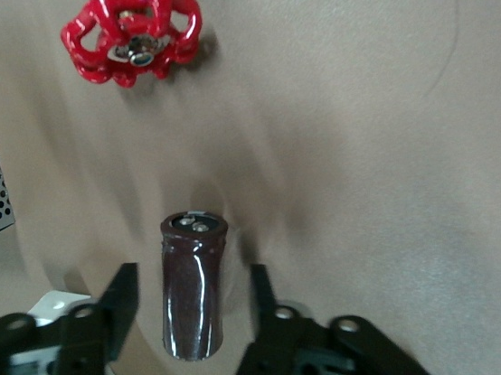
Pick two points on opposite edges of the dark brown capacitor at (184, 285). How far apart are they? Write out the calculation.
True size ~ 2.5 cm
Endpoints: (163, 285), (220, 285)
Apparent size = 220 - 163 = 57 px
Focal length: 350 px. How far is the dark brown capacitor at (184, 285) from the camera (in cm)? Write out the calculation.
Depth = focal length * true size / apparent size = 350 * 2.5 / 57 = 15.4 cm
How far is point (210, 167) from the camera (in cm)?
16.3
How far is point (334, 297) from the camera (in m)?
0.162
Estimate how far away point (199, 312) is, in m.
0.150
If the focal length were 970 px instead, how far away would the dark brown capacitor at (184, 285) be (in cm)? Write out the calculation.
Depth = focal length * true size / apparent size = 970 * 2.5 / 57 = 42.5 cm
